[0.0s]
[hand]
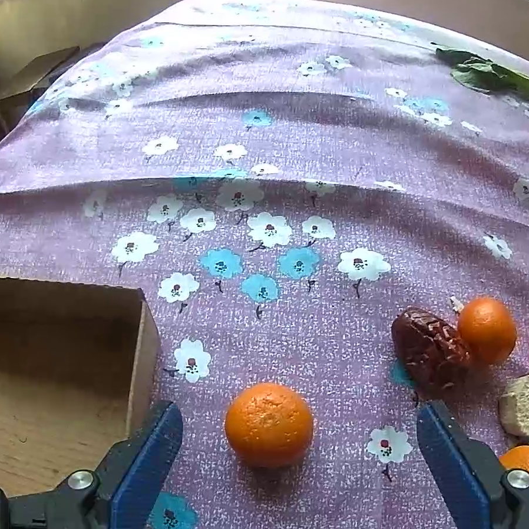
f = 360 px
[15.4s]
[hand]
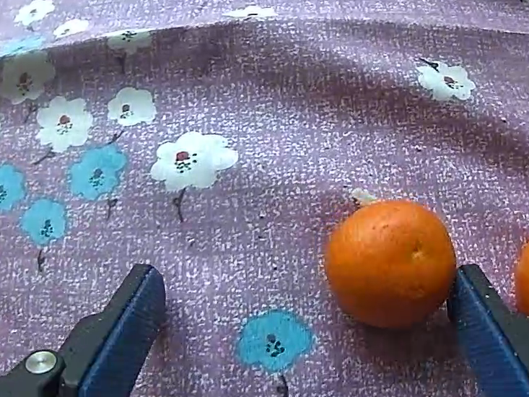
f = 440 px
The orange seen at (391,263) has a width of 3 cm.
